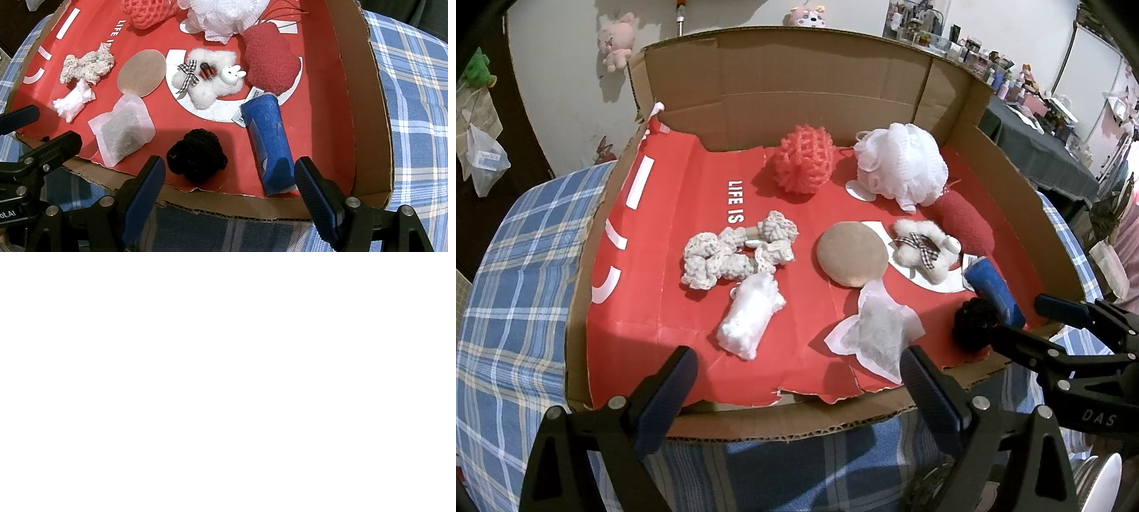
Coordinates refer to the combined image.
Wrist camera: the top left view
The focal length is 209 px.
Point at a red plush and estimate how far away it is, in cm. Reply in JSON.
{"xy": [270, 60], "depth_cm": 16.3}
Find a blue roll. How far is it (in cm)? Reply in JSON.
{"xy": [269, 146], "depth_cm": 14.2}
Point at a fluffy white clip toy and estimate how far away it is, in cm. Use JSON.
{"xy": [210, 82], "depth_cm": 17.4}
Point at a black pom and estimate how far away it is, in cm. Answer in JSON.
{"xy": [196, 155], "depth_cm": 13.4}
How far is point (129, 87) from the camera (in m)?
0.185
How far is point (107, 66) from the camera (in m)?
0.199
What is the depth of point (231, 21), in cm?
18.3
